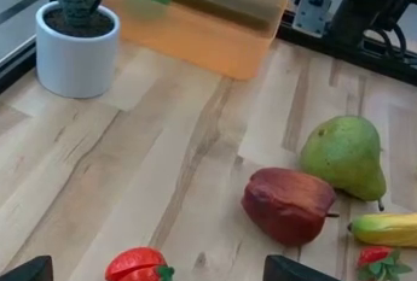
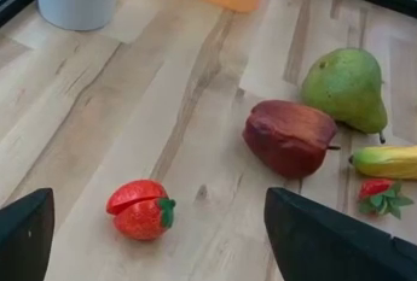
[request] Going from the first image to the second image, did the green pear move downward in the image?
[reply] No.
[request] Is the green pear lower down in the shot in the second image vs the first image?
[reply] No.
